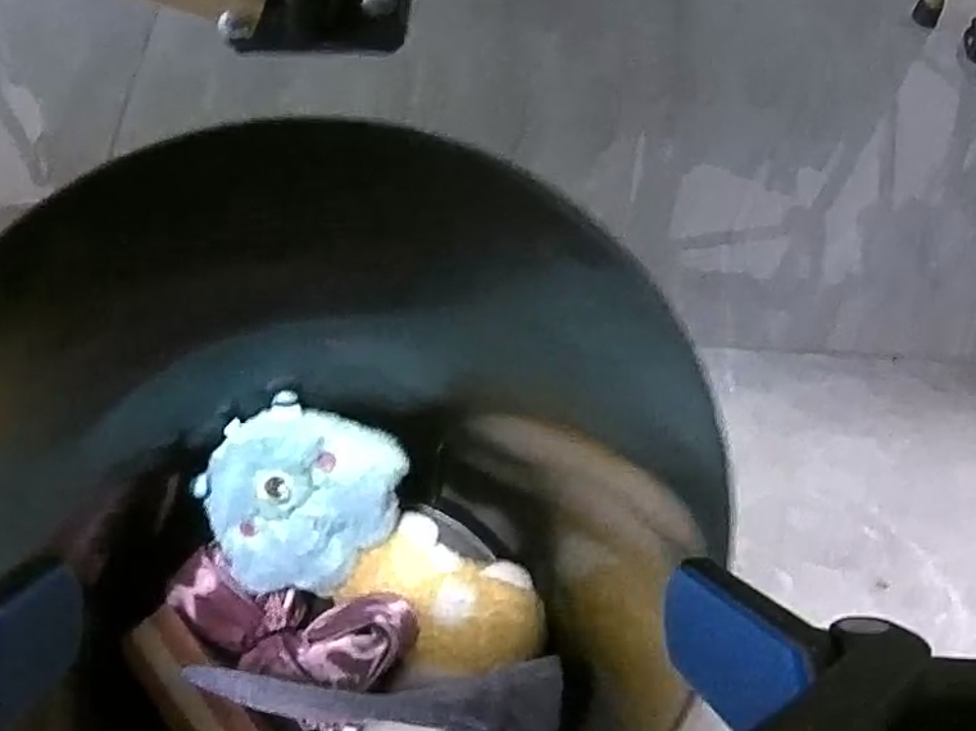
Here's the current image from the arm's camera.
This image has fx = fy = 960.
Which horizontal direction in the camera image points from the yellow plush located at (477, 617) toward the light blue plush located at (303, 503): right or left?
Left
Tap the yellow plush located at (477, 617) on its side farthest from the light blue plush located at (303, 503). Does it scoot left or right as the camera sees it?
Left
